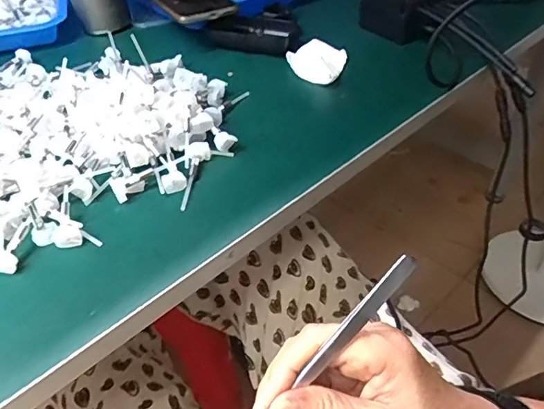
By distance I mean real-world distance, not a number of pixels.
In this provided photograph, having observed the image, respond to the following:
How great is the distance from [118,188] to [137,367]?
233 mm

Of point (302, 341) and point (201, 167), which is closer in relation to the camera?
point (302, 341)

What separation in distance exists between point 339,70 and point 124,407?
40.5cm

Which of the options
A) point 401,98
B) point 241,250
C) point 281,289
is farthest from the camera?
point 281,289

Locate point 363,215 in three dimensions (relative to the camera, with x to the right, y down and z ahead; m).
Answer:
(0.250, 0.029, 1.302)

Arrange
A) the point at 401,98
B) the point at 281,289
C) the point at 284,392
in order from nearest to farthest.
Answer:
the point at 284,392 → the point at 401,98 → the point at 281,289

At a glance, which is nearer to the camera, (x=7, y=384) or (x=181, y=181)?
(x=7, y=384)

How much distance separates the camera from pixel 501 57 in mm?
485

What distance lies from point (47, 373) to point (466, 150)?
3.961ft

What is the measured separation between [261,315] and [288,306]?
3.5 cm

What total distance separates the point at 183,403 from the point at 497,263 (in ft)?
2.715

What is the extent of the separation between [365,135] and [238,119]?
120 mm

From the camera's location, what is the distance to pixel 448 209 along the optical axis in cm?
130.9

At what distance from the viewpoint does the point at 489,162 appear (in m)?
1.251

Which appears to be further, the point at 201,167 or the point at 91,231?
the point at 201,167

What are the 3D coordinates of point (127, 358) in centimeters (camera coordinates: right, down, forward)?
(-15.7, 16.8, 51.9)

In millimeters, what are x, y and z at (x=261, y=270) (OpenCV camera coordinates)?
(-11, 72, 517)

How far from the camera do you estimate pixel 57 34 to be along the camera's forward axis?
2.051ft

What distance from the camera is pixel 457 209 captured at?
1.303 m

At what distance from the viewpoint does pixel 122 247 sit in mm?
346

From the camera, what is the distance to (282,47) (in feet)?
1.769

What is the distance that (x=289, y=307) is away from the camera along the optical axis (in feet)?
1.643

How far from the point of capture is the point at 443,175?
4.301 feet
